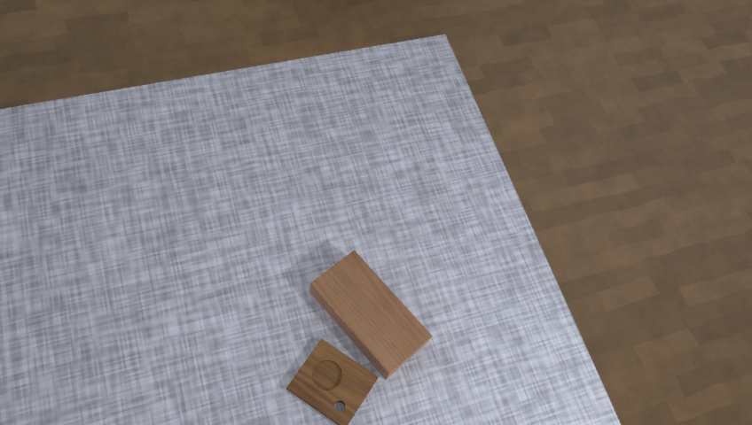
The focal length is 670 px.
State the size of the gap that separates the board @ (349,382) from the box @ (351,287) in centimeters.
0.5
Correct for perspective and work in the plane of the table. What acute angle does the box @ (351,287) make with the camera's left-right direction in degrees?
48
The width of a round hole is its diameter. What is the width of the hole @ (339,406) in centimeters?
1.1
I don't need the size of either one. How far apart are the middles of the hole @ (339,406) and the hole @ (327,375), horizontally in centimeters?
3.3
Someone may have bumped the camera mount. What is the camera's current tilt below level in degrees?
63
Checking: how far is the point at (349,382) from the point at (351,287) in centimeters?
9.7
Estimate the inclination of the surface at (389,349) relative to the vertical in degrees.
90
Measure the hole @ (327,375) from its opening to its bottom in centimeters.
0.4
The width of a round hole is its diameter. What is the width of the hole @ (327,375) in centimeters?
3.0
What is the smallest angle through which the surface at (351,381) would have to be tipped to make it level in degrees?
0
